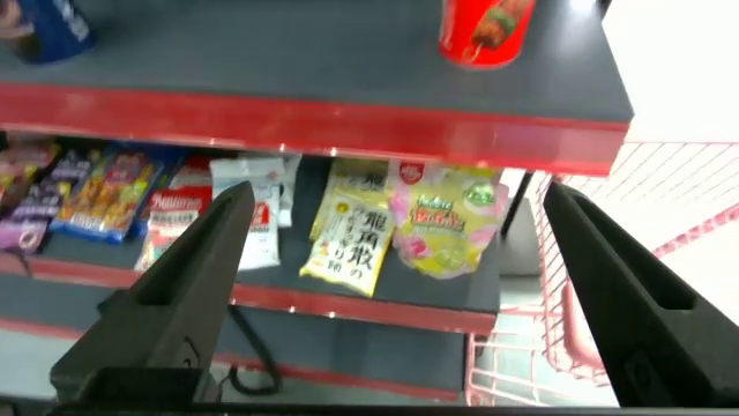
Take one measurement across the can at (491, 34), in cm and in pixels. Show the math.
True size ≈ 6.0 cm
Endpoints: (440, 34), (524, 34)
Size in pixels = 524 - 440 = 84 px
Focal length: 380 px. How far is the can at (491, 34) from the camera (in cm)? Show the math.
Distance from the camera = focal length × true size / size in pixels = 380 × 6.0 / 84 = 27.1 cm
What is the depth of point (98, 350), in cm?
6.6
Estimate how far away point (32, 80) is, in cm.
32.0
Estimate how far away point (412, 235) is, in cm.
58.7
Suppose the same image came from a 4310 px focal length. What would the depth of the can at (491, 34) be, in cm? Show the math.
Distance from the camera = focal length × true size / size in pixels = 4310 × 6.0 / 84 = 307.9 cm
